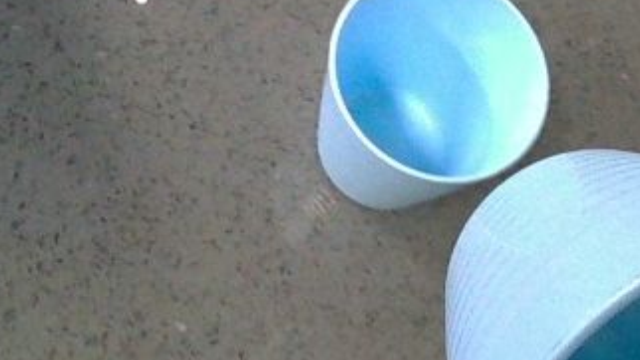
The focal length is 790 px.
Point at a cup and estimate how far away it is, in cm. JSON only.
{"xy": [436, 92], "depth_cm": 31.9}
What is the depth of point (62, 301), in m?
0.287
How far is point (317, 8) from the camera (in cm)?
33.9
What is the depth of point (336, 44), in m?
0.255
